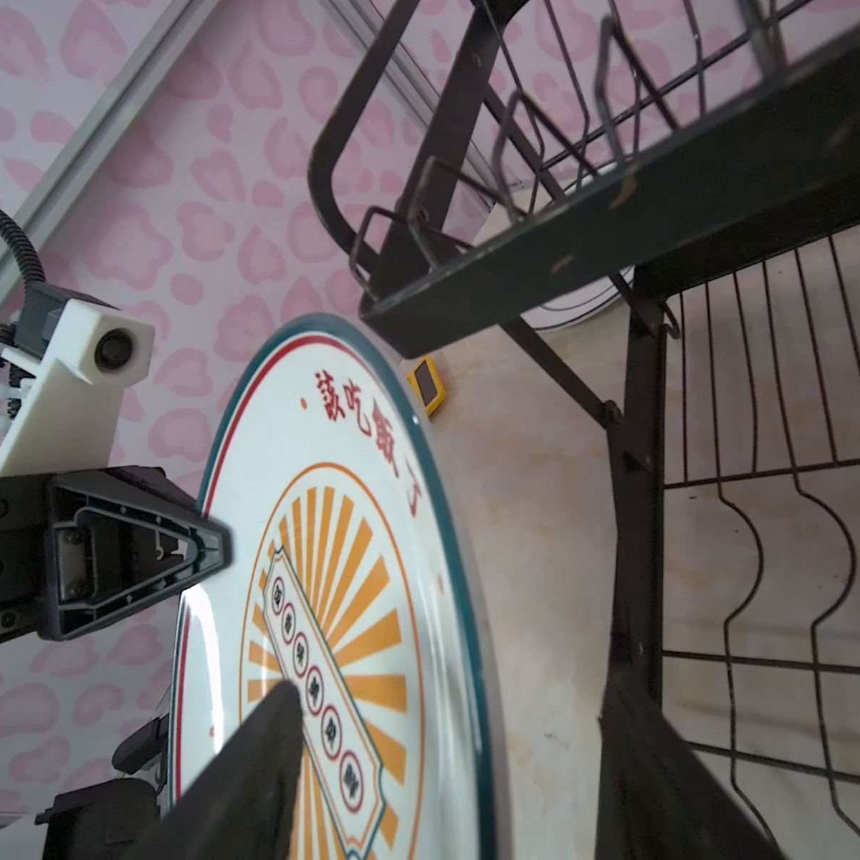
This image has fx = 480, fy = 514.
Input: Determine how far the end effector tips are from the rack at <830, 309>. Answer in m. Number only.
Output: 0.319
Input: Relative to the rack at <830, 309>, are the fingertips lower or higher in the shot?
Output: lower
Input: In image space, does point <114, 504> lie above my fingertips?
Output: yes
